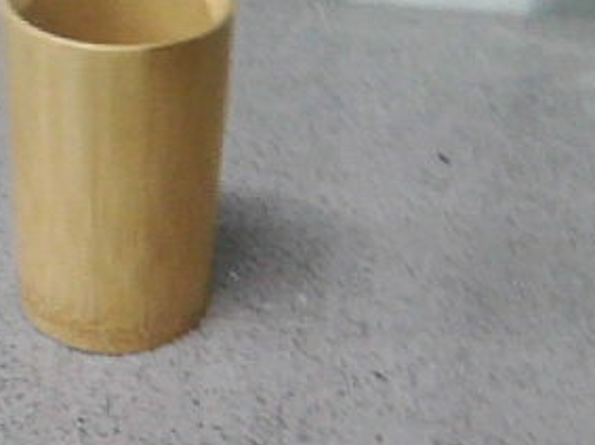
range delta the spot at (423, 131) minus the spot at (190, 168): 21 centimeters
the spot at (356, 66) to the spot at (47, 372) dist: 32 centimeters
camera-to-spot at (80, 80) distance: 32 centimeters
the spot at (299, 408) distance from the spot at (55, 150): 13 centimeters
the spot at (47, 372) distance from lens: 38 centimeters
nearer to lens (the spot at (356, 66) / the spot at (55, 150)): The spot at (55, 150)
spatial distance the spot at (80, 80) to the spot at (190, 168): 6 centimeters
sensor-to-spot at (299, 408) distance: 38 centimeters
